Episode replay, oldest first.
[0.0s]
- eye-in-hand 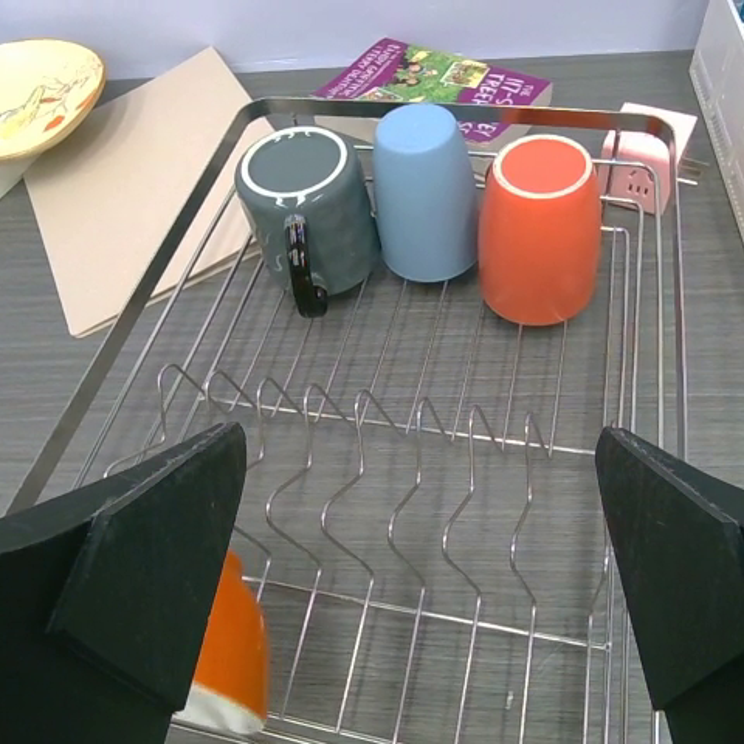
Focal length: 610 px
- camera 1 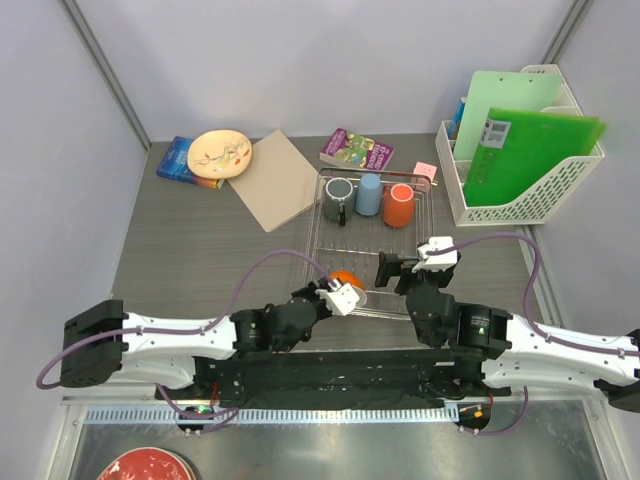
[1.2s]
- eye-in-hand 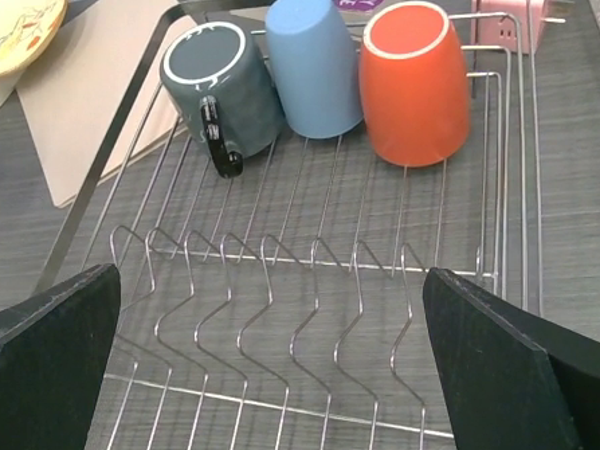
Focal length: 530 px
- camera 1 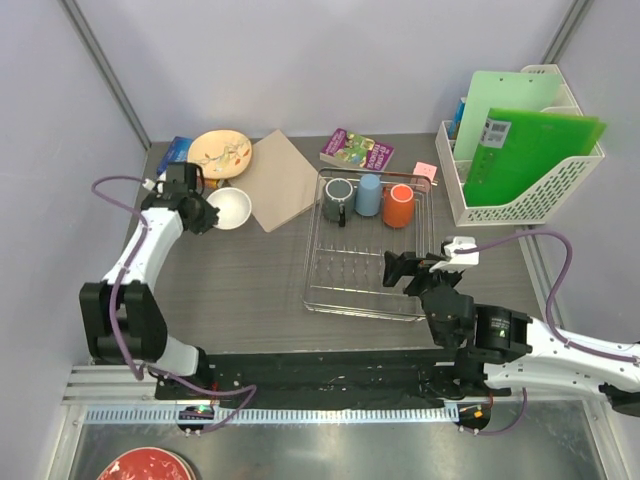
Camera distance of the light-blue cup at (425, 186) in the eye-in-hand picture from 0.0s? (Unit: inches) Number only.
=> 15.2
